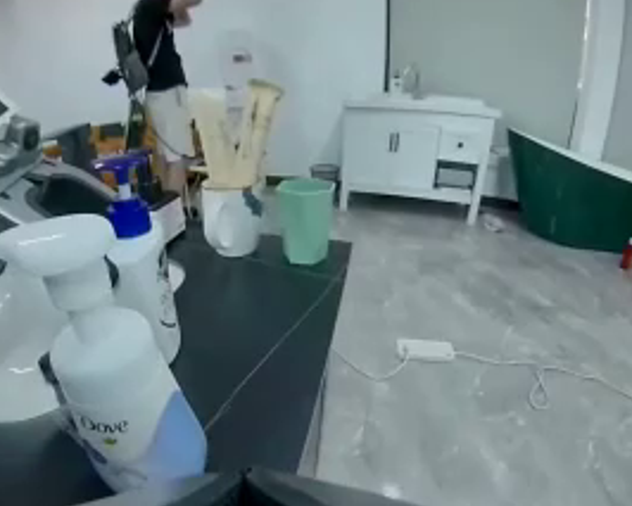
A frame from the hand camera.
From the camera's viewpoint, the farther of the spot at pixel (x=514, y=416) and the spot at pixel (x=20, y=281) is the spot at pixel (x=514, y=416).
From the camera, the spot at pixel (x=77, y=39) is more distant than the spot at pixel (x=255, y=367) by 2.446 m.
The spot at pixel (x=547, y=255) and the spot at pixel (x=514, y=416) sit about 1.450 m from each other.
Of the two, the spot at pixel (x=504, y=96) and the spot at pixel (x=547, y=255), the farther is the spot at pixel (x=504, y=96).
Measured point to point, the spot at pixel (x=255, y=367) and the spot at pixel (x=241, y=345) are 0.031 m apart.
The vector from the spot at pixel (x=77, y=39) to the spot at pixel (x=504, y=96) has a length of 3.767 m.
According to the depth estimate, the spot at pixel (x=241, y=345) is 0.309 m from the camera.
